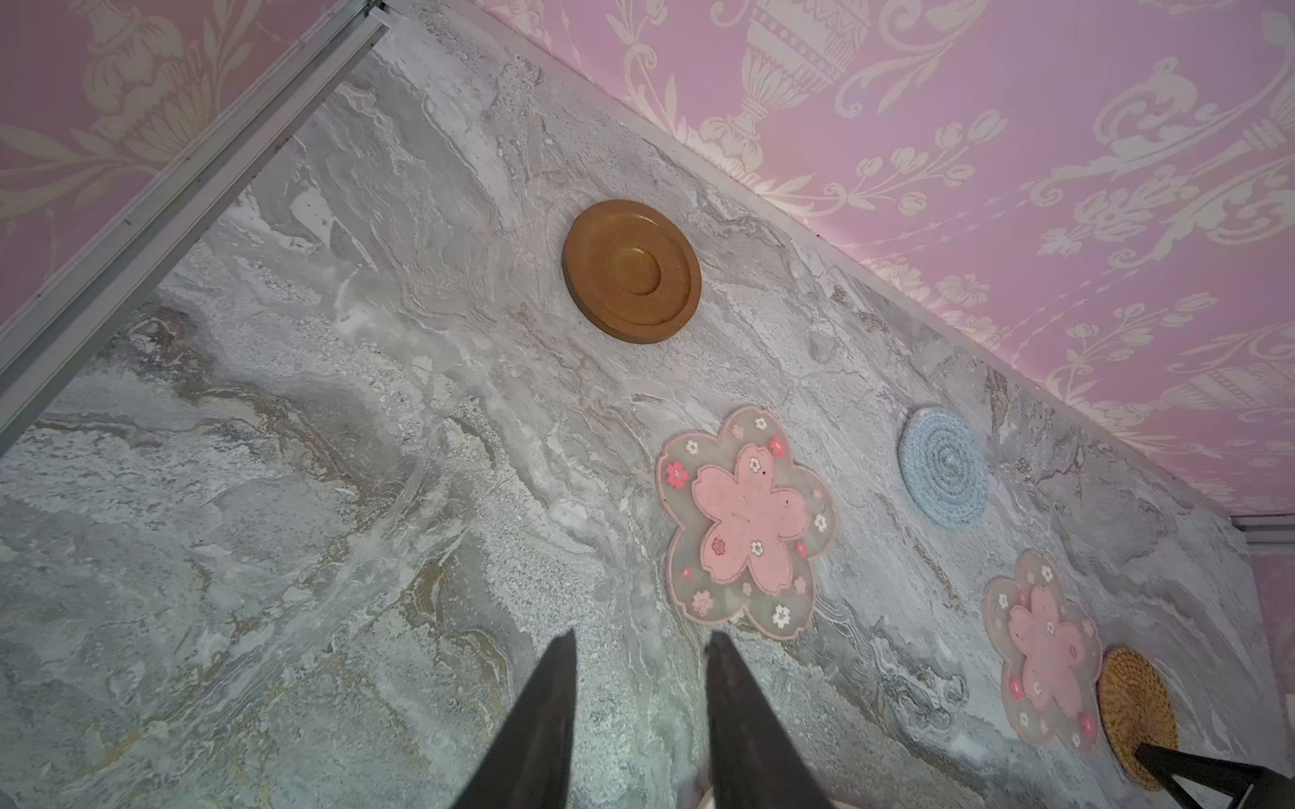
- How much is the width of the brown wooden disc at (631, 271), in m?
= 0.109
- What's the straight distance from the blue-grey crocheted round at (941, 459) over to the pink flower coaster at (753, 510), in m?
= 0.212
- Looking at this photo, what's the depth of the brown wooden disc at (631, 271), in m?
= 0.348
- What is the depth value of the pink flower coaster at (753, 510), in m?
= 0.335
